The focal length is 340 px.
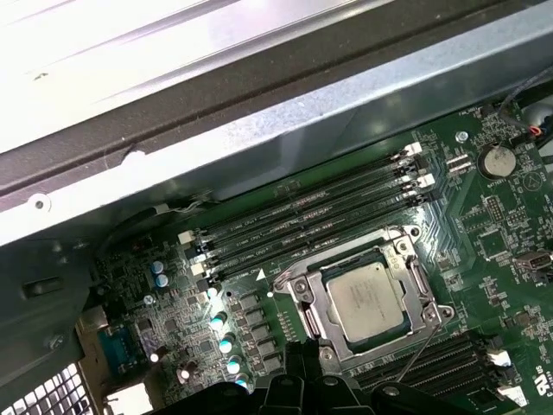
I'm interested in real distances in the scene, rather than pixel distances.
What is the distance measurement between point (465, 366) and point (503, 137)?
150 millimetres

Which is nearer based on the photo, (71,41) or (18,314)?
(18,314)

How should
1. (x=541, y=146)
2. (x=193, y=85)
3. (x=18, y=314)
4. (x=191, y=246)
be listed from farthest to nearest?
1. (x=541, y=146)
2. (x=191, y=246)
3. (x=18, y=314)
4. (x=193, y=85)

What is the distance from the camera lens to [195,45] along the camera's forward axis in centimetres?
24.5

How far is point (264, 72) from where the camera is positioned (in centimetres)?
7.3

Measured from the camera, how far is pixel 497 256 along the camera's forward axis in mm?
220

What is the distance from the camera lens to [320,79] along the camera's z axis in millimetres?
74

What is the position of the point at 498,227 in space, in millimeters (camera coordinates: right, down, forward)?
(146, 10, 221)

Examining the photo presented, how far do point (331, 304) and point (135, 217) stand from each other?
0.414ft

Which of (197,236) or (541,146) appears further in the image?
(541,146)

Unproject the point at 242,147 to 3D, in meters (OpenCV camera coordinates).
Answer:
(-0.007, -0.014, 0.075)

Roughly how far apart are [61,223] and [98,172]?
0.015m

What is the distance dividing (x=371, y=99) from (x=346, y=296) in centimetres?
15.9

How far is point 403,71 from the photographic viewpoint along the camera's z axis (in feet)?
0.245

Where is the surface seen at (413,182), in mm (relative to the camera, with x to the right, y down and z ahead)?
(86, -18, 212)

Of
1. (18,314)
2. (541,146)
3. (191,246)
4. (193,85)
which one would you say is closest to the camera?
(193,85)

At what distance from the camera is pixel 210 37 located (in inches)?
9.63

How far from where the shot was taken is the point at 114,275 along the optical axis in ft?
0.730

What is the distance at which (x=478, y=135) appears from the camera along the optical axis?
223 mm

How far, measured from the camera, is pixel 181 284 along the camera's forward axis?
8.73 inches

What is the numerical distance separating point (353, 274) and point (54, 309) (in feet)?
0.523

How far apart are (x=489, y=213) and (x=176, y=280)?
0.683ft

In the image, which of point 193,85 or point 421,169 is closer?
point 193,85
